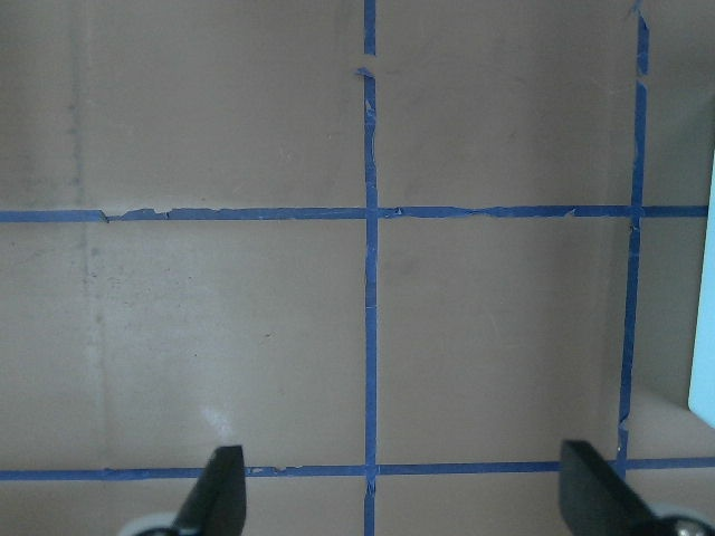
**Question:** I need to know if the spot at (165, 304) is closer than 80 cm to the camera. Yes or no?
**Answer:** Yes

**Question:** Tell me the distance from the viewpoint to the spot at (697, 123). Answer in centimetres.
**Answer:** Approximately 45.5 cm

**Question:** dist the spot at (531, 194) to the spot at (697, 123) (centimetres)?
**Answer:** Approximately 16.0 cm

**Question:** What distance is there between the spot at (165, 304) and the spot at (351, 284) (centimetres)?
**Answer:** Approximately 16.7 cm

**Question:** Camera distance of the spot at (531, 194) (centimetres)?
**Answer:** Approximately 45.9 cm

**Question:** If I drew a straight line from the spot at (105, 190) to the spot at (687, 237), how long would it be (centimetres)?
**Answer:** Approximately 52.1 cm

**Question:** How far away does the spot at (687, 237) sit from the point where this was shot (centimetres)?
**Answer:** Approximately 46.7 cm

